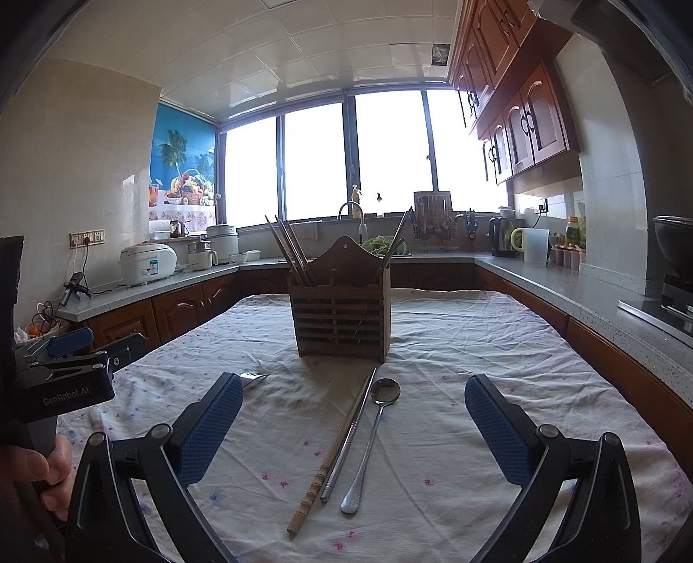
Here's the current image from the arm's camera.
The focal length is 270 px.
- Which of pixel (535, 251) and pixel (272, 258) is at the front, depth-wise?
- The closer one is pixel (535, 251).
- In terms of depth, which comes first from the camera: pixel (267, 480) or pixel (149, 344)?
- Pixel (267, 480) is nearer.
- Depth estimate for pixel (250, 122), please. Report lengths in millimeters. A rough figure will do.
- Looks like 2085 millimetres.
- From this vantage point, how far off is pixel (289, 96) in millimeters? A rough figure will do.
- 1933 millimetres.
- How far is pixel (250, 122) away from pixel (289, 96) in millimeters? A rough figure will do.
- It comes to 467 millimetres.
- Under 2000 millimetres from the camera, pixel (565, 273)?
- Yes.
